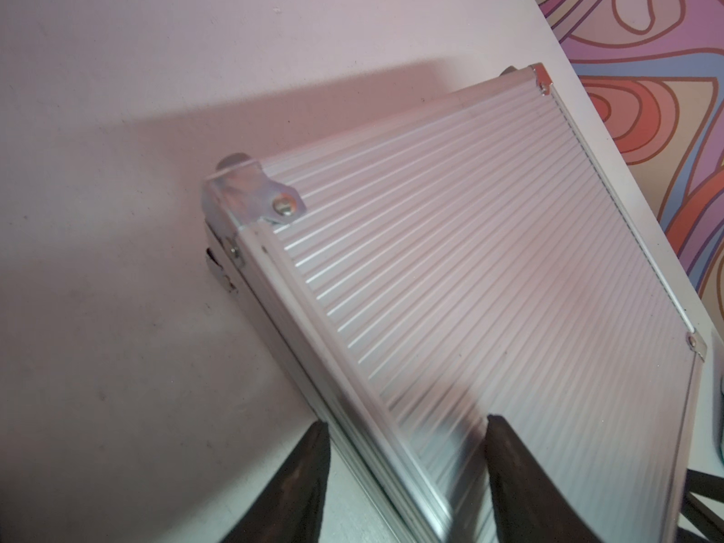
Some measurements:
Query: In the left-right direction, how far is the ribbed silver case at pixel (459, 291) from the fingers in centimeters?
Result: 2.1 cm right.
Query: From the tips of the fingers, how far forward along the approach axis is the ribbed silver case at pixel (459, 291) in centimeters?
Result: 3.1 cm.
Query: In this camera frame, is the ribbed silver case at pixel (459, 291) above or below where the gripper is pointing, i.e. should it move up or down?
Result: Up.
